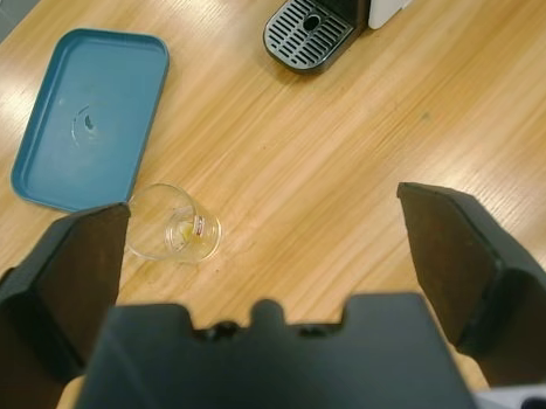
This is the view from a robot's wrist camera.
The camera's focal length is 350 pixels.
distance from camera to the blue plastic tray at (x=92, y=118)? The depth is 447 millimeters.
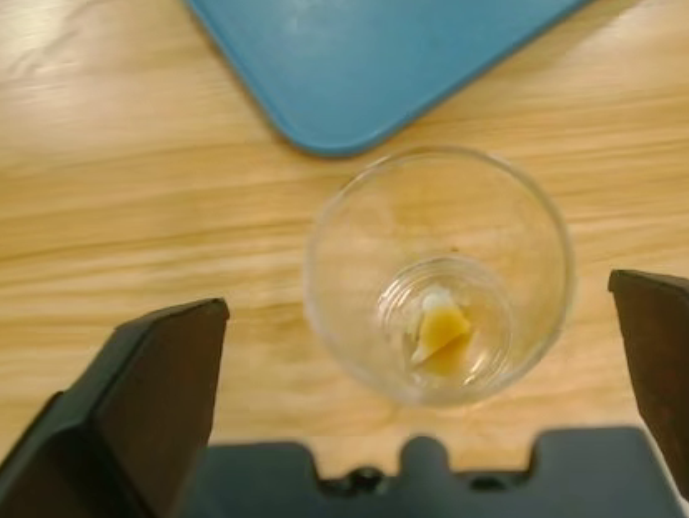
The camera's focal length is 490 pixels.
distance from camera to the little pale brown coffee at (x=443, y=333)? The depth is 201 millimeters.
